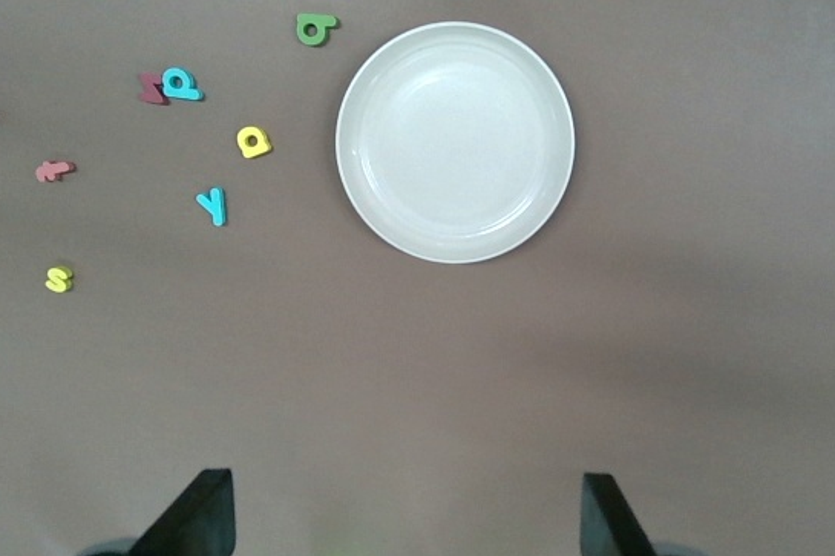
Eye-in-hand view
What's the distance from my viewpoint to the empty beige plate at pixel (x=457, y=143)? I need it in centimeters. Reply in plain English.
I'd estimate 51.1 centimetres.

From the tips of the fingers, how far forward along the approach axis is the yellow holed letter at pixel (x=255, y=140)? I need it in centimeters. Reply in plain English.
Roughly 38.0 centimetres.

Find the left/right offset of the green rounded letter at pixel (x=313, y=29) relative to the tips of the gripper. I need it in centimeters. Reply in plain English.
I'd say 10.2 centimetres left.

